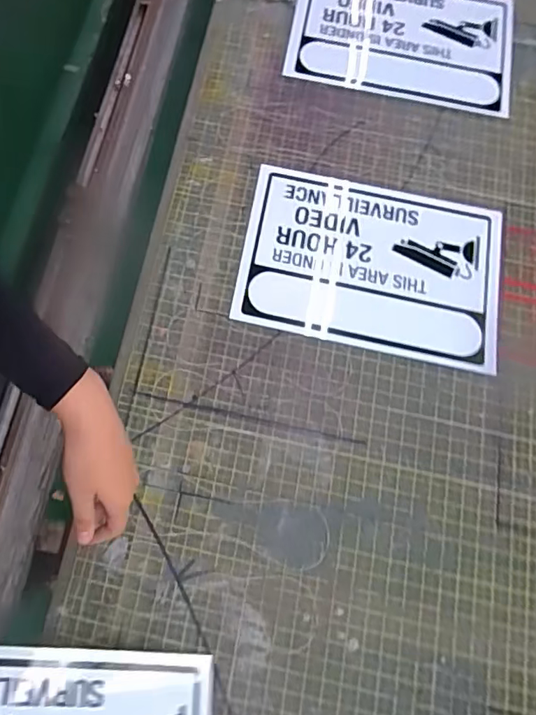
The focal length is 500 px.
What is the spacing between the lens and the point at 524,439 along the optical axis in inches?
27.60

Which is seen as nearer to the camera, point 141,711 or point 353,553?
point 141,711

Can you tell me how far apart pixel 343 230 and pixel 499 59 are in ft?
1.311

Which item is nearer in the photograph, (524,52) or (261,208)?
(261,208)

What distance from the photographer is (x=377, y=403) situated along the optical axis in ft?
2.235

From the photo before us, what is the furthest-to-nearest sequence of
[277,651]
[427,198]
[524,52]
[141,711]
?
[524,52]
[427,198]
[277,651]
[141,711]

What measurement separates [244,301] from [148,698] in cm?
47.9

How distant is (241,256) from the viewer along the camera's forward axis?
2.308 ft

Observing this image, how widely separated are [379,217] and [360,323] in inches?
6.57

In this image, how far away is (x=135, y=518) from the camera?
0.590 meters

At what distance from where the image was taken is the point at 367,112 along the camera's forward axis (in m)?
0.804

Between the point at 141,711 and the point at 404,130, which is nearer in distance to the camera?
the point at 141,711

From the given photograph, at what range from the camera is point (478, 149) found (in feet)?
2.665

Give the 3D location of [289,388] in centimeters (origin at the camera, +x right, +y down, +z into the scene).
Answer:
(2.0, 3.8, 66.9)

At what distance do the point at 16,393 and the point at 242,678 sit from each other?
16.25 inches

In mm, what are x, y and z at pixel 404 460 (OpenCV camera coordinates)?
(158, 126, 666)

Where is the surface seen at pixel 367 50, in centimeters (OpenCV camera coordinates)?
(14.9, -49.7, 83.4)

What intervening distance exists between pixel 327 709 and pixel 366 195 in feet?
2.135

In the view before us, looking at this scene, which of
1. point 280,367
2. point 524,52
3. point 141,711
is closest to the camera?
point 141,711

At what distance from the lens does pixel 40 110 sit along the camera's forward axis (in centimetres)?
182.5

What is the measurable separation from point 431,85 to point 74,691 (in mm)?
958

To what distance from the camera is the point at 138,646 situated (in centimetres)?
54.9

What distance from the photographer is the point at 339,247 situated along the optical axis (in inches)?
28.94
